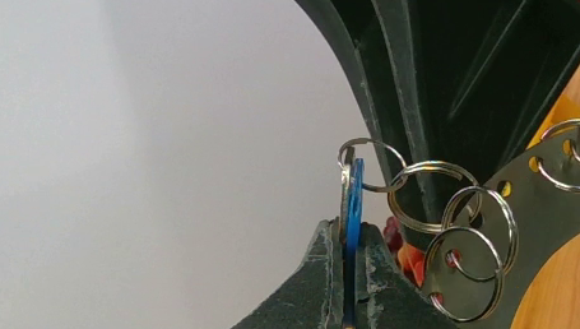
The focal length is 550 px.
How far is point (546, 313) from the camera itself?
512mm

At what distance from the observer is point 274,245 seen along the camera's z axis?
2.521ft

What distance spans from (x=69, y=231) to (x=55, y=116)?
146 millimetres

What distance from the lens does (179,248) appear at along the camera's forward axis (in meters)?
0.733

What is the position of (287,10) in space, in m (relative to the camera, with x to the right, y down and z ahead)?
(-0.002, -0.237, 0.859)

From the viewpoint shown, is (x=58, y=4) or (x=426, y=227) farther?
(x=58, y=4)

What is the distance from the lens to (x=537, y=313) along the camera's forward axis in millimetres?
525

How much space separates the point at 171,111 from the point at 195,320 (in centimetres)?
27.9

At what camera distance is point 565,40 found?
159mm

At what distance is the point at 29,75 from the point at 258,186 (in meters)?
0.318

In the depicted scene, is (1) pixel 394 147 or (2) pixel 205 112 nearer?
(1) pixel 394 147

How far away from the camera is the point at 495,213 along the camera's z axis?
0.153 metres

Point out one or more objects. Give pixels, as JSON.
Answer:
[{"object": "blue key", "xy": [353, 193]}]

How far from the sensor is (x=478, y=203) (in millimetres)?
151

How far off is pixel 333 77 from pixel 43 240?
0.455 metres

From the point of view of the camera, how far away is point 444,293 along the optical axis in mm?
152

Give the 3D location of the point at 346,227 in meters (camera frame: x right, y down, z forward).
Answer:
(0.014, 0.015, 0.134)

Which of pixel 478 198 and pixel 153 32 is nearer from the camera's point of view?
pixel 478 198
